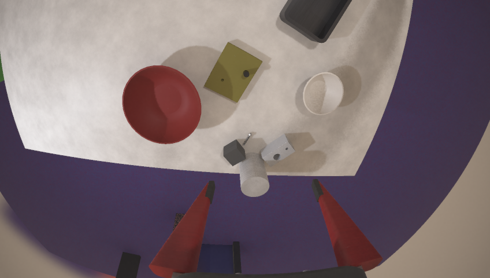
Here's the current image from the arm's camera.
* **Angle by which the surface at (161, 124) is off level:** 43 degrees
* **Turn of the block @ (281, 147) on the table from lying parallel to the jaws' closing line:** 36 degrees
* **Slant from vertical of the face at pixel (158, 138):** 24 degrees
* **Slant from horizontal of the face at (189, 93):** 42 degrees
